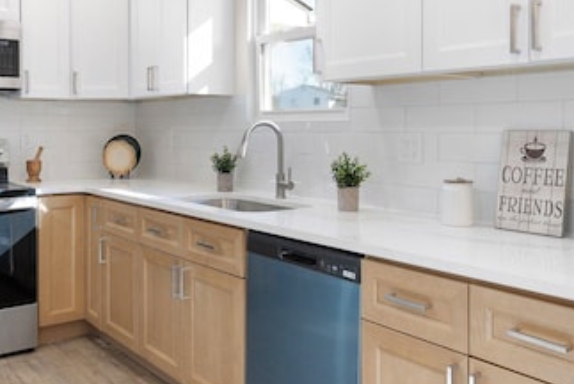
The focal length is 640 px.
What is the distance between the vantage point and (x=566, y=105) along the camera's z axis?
2063mm

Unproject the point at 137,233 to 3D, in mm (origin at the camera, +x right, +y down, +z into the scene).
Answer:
(-738, 203, 3182)

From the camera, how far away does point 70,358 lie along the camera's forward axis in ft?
11.5

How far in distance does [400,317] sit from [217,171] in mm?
1831

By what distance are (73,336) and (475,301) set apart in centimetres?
284

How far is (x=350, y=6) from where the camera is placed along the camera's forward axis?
2353 mm

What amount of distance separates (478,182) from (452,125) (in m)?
0.24

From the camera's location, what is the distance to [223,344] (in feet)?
8.56

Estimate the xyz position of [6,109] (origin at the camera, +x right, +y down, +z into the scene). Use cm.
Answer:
(-181, -53, 407)

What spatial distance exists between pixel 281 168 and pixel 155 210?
631 mm

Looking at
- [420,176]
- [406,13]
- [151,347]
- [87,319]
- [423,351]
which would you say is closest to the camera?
[423,351]

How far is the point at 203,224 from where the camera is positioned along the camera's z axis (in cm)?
267

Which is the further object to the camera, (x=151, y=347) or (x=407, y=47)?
(x=151, y=347)

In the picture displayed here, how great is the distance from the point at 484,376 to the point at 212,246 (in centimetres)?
128

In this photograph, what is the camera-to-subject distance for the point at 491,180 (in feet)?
7.56

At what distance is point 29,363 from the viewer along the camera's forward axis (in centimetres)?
341

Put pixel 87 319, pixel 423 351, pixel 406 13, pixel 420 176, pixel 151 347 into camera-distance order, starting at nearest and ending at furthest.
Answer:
pixel 423 351 < pixel 406 13 < pixel 420 176 < pixel 151 347 < pixel 87 319

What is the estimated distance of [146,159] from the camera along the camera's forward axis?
445 centimetres

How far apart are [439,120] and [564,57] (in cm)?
76

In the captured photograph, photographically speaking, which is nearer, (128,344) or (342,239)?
(342,239)

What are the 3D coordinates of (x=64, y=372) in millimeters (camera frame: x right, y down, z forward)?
(-1121, 904, 3290)

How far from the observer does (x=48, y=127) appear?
4247mm

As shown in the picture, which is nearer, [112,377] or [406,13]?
[406,13]
